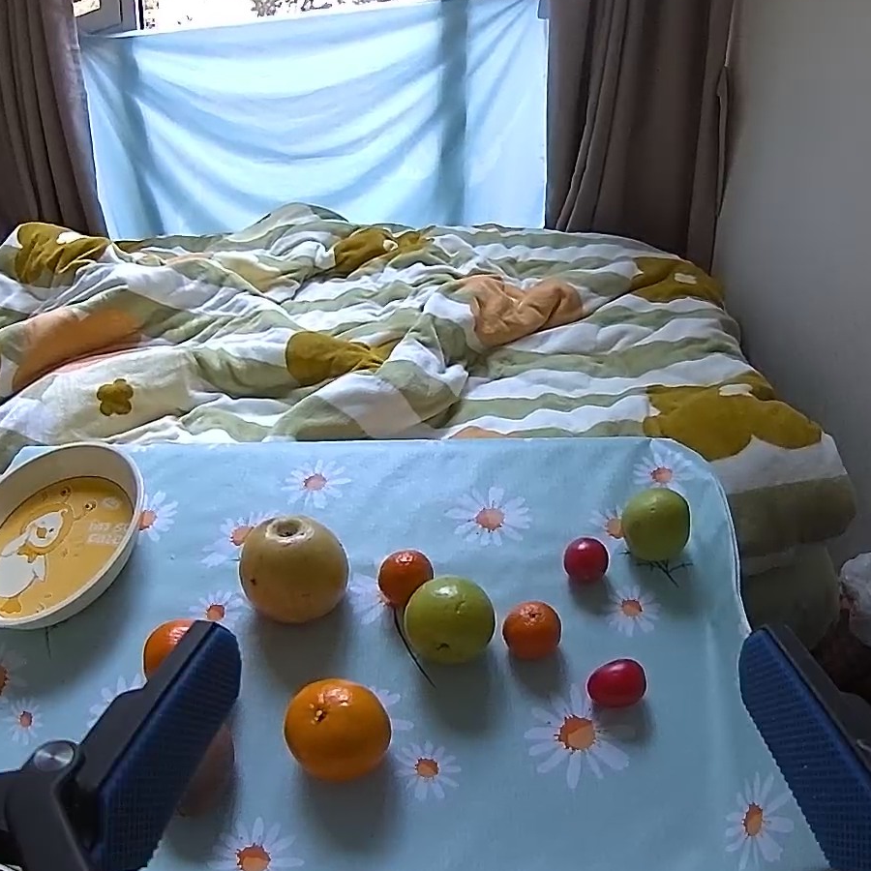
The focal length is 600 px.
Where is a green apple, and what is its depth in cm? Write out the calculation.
Position in the image: (448, 619)
Edge pixels: (404, 619), (495, 619)
Size in the image = 495 - 404 = 91 px
Physical size ≈ 5.4 cm
Distance = focal length × physical size / size in the image = 600 × 5.4 / 91 = 35.6 cm
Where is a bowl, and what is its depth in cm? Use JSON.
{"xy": [45, 541], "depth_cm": 40.5}
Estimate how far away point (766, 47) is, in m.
0.926
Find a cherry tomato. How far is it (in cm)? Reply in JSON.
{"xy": [615, 685], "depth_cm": 32.7}
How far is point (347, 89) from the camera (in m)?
1.321
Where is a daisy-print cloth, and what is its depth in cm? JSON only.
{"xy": [524, 820], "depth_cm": 28.4}
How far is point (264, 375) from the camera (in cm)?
87.0
